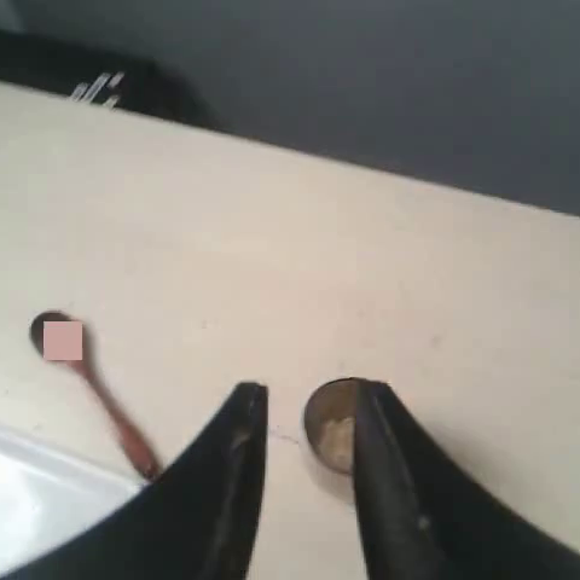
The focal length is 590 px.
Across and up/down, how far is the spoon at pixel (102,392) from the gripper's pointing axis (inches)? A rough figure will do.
7 inches to the left and 8 inches down.
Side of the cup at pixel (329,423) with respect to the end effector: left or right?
Right.
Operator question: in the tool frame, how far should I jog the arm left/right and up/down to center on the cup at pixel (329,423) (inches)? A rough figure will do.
1 inch to the right and 7 inches down.
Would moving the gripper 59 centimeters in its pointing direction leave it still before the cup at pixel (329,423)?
No.
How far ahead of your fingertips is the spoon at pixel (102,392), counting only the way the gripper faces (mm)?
329 millimeters.
